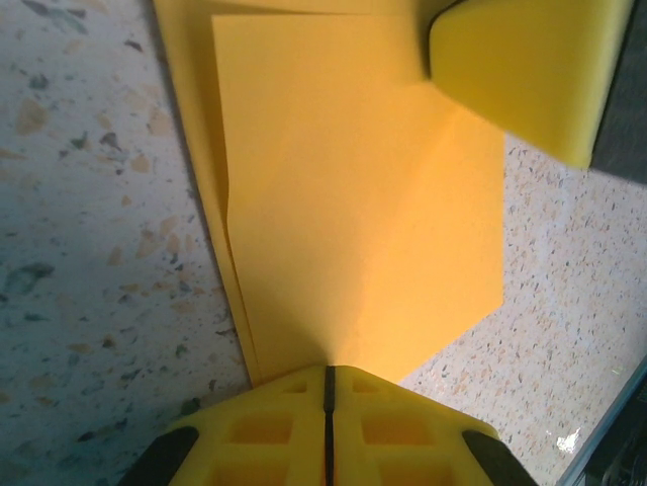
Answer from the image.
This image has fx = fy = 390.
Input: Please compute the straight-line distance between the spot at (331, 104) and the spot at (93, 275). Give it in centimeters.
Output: 5.3 cm
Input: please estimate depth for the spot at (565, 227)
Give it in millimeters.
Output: Depth: 159 mm.
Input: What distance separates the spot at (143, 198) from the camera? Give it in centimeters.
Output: Estimated at 6.2 cm.
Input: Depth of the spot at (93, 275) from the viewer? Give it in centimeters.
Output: 6.0 cm, roughly.
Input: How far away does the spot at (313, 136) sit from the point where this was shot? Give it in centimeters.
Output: Somewhere near 7.8 cm.
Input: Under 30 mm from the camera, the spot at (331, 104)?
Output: No.
